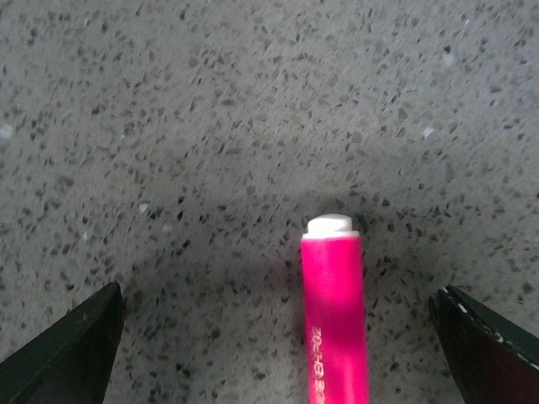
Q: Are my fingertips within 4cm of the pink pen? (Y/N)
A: Y
